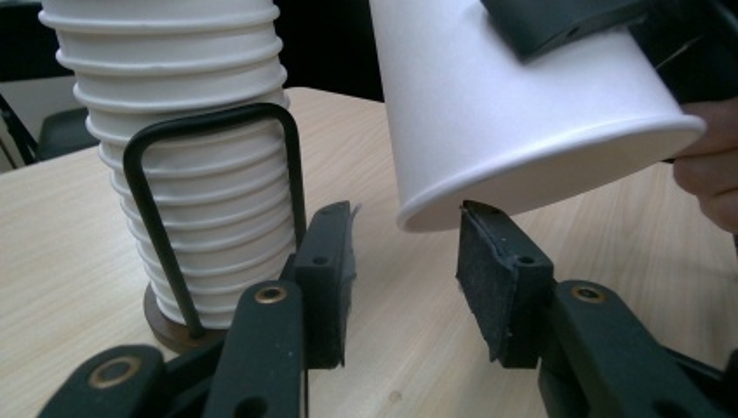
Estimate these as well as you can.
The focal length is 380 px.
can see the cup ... yes
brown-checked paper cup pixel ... can't see any brown-checked paper cup
